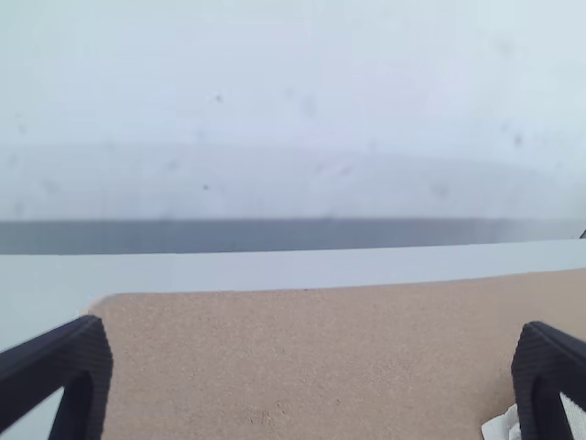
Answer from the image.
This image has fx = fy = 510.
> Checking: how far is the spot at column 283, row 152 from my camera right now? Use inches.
I'd estimate 28.7 inches.
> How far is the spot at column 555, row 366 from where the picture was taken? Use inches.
Estimated at 3.2 inches.
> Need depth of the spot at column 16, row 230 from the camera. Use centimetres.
67.7 centimetres or so.
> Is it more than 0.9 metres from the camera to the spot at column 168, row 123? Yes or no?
No.
